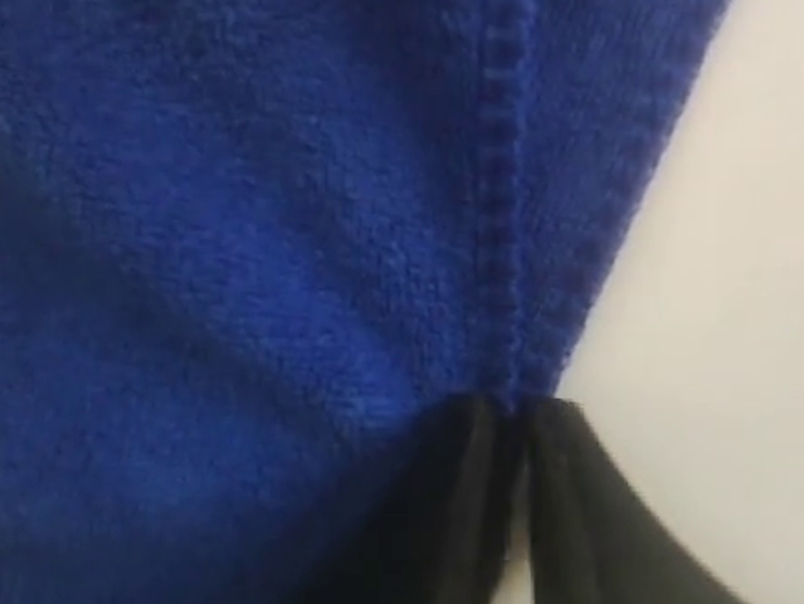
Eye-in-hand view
forward gripper travel left to the blue towel at x=300, y=111 ... 0.010 m
offset from gripper axis to the blue towel at x=300, y=111 ... left 0.025 m; up 0.046 m
